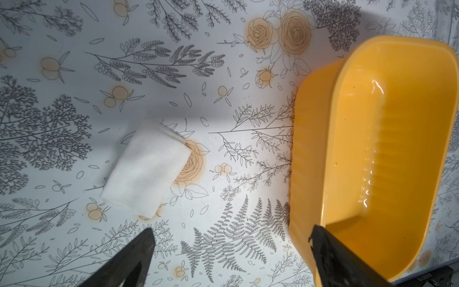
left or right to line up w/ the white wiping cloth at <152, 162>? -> left
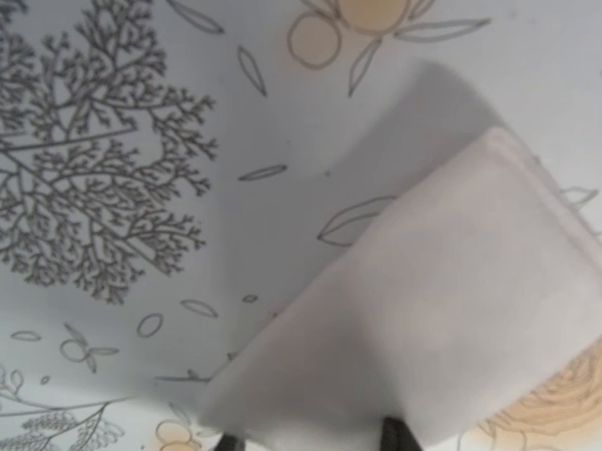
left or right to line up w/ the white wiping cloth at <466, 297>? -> right
